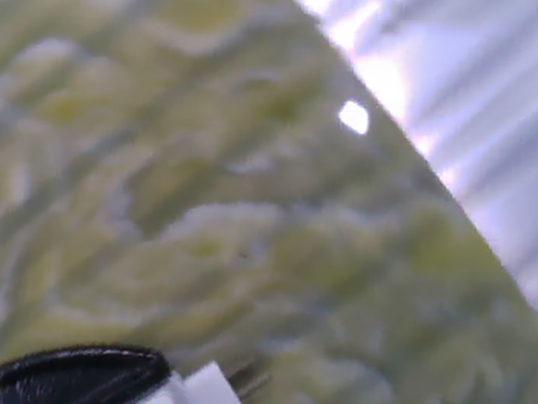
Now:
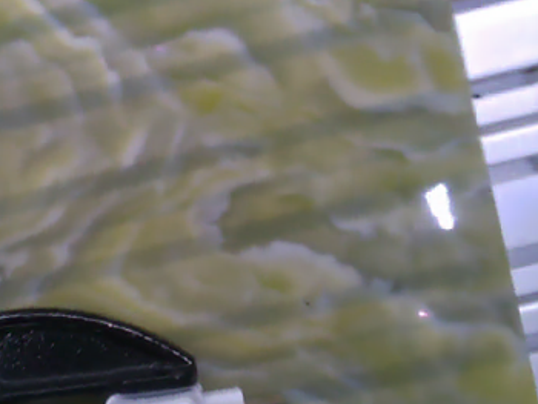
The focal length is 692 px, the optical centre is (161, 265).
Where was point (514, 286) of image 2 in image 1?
[421, 155]
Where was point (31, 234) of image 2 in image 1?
out of view
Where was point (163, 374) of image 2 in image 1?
[136, 378]
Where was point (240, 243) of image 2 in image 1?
[157, 226]
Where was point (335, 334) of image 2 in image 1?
[279, 272]
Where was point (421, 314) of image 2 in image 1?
[349, 218]
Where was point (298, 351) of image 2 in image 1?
[252, 302]
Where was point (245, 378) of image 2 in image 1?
[216, 349]
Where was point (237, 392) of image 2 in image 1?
[213, 366]
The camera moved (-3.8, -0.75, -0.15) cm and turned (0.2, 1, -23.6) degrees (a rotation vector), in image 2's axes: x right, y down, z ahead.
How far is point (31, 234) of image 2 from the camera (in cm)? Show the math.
In image 1: out of view, so can't triangulate
Estimated depth: about 33.4 cm
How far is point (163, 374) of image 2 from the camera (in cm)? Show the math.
In image 1: (136, 378)
Lens distortion: small
Corrected for the turn = (136, 378) rotated by (-0.2, -1, 23.6) degrees = (80, 359)
Shift in x = 80 - 163 = -83 px
Pixels from centre = 80 - 161 = -81 px
Depth = (focal length * move right - pixels from centre * move ahead) / shift = (692 * (-3.8) - (-81) * (-0.15)) / (-83) = (-2629.6 - 12.15) / (-83) = -2641.75 / (-83) = 31.8 cm
